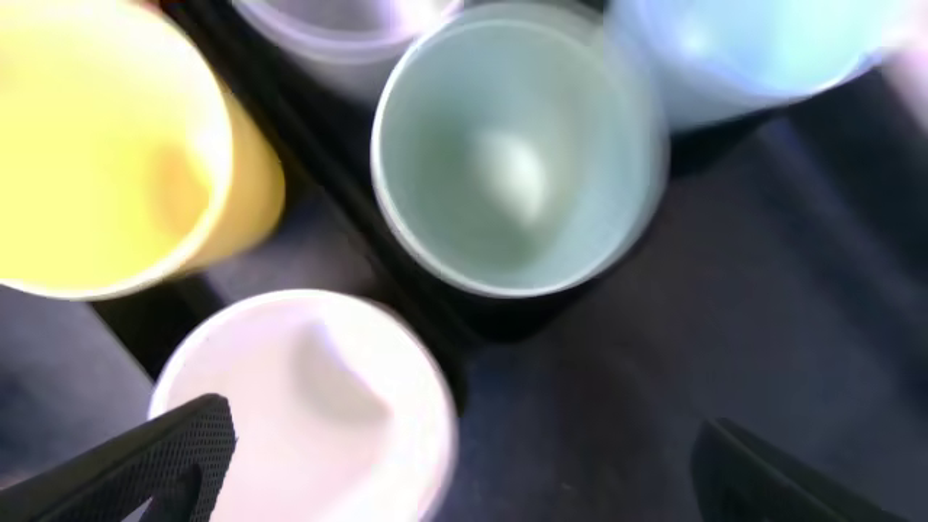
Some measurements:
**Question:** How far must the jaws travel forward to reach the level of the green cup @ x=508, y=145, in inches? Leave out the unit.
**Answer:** 5.3

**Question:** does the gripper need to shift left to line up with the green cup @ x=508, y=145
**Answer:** No.

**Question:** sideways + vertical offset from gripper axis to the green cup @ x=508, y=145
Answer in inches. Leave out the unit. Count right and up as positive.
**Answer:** 0.7, 1.0

